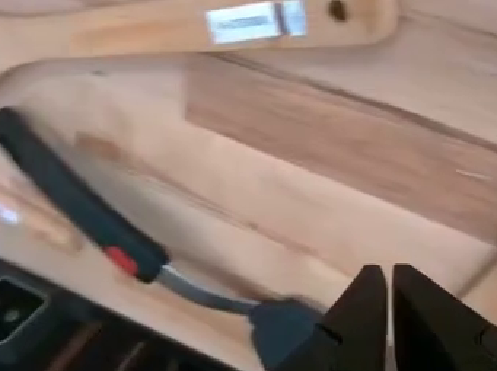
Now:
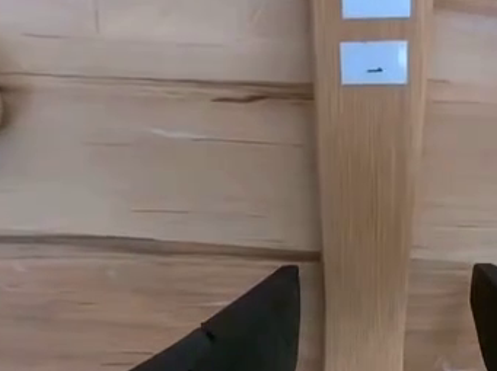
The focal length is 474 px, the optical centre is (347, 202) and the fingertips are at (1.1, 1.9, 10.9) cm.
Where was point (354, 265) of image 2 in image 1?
out of view
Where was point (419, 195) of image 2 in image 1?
out of view
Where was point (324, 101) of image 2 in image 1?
out of view
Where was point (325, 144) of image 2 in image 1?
out of view
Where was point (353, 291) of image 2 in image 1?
out of view
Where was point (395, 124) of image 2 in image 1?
out of view
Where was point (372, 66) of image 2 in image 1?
out of view
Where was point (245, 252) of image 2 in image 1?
[492, 147]
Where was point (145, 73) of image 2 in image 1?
[481, 27]
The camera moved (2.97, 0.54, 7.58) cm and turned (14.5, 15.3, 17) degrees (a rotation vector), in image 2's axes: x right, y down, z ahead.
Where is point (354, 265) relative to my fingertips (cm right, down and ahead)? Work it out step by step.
Same point in image 1: out of view, so can't triangulate
Depth by eye ~ 10.8 cm
Right of the camera = (x - centre x) * depth / focal length = (354 - 347) * 10.8 / 474 = 0.2 cm
Down from the camera = (y - centre y) * depth / focal length = (265 - 202) * 10.8 / 474 = 1.4 cm
From the fingertips = (right, down, depth) - fingertips = (0.2, 1.4, 10.8) - (1.1, 1.9, 10.9) = (-0.9, -0.5, -0.1) cm
Between the fingers? yes
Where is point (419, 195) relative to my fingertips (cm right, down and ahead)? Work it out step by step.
Same point in image 1: out of view, so can't triangulate
Depth by eye ~ 11.0 cm
Right of the camera = (x - centre x) * depth / focal length = (419 - 347) * 11.0 / 474 = 1.7 cm
Down from the camera = (y - centre y) * depth / focal length = (195 - 202) * 11.0 / 474 = -0.2 cm
From the fingertips = (right, down, depth) - fingertips = (1.7, -0.2, 11.0) - (1.1, 1.9, 10.9) = (0.6, -2.1, 0.1) cm
Between the fingers? no
